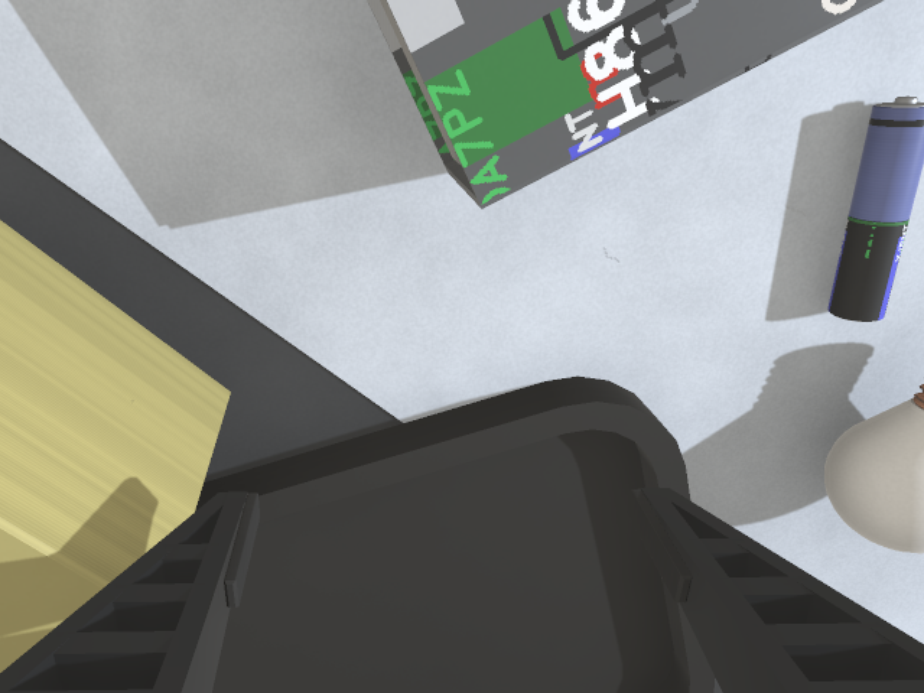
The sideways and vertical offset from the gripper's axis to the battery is 9.2 cm right and 3.1 cm up.
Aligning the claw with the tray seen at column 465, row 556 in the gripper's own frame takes 1.3 cm right and 5.8 cm down.
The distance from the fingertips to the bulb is 11.4 cm.
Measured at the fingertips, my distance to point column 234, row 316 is 7.0 cm.
